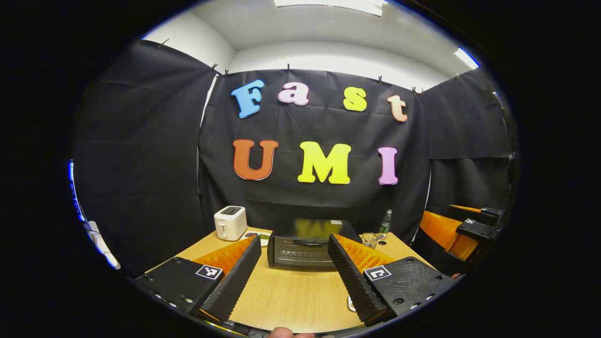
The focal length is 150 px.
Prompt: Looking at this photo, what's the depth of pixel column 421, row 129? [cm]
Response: 79.9 cm

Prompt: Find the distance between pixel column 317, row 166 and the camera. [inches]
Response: 36.7 in

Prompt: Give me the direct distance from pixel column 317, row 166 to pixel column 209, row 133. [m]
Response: 0.787 m

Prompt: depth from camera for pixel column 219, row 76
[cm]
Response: 87.1 cm

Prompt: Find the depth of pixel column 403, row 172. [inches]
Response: 33.9 in

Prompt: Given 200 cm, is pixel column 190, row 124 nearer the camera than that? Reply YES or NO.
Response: YES

